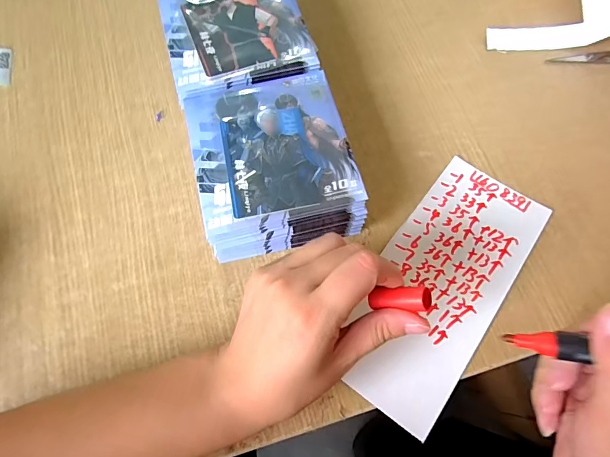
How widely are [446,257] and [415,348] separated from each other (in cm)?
8.5

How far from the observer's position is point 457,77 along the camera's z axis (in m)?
0.40

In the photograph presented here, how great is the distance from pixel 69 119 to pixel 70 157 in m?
0.04

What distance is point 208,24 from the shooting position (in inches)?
13.71

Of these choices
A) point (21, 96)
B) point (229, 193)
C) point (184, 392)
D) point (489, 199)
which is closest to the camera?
point (184, 392)

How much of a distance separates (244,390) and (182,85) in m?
0.26

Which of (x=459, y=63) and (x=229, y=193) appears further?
(x=459, y=63)

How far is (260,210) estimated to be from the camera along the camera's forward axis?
0.29 m

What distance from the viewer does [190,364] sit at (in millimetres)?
250

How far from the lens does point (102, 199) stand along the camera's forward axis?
349 mm

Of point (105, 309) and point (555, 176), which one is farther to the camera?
point (555, 176)

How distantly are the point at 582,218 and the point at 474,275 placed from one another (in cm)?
11.6

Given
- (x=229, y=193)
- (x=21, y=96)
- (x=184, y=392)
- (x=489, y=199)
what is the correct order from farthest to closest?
(x=21, y=96), (x=489, y=199), (x=229, y=193), (x=184, y=392)

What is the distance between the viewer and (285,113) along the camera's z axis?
12.73 inches

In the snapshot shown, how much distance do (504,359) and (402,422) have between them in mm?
97

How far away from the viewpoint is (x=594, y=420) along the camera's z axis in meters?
0.19

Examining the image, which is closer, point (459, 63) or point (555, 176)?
point (555, 176)

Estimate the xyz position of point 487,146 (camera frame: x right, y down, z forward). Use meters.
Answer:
(0.180, -0.081, 0.370)

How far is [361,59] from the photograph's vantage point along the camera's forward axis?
1.357 ft

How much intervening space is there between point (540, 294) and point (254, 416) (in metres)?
0.25

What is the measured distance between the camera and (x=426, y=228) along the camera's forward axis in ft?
1.12

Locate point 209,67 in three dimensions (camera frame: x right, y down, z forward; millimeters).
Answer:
(-84, -142, 331)

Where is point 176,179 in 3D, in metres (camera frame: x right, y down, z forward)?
(-0.123, -0.047, 0.360)
